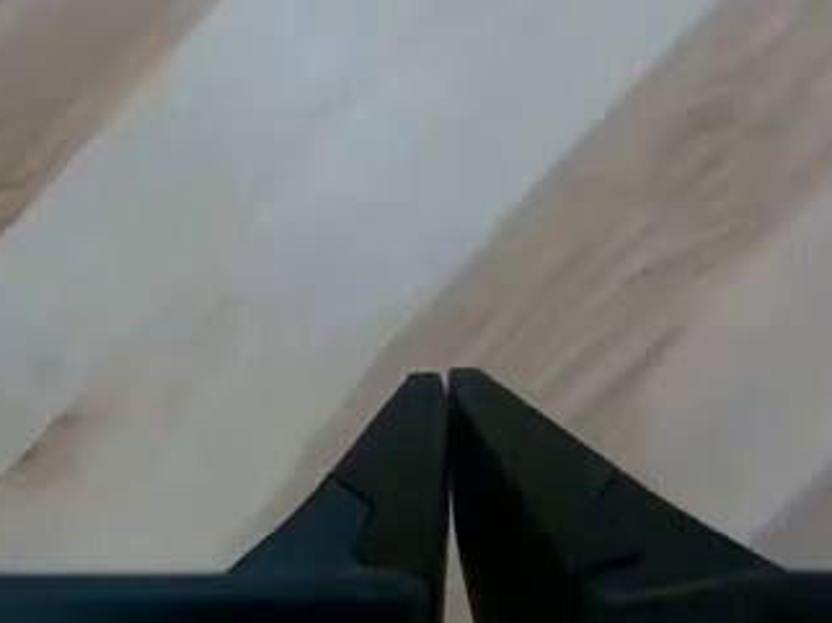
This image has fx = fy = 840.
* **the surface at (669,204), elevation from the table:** 0.0 centimetres
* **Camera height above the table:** 19.9 centimetres
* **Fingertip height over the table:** 8.9 centimetres
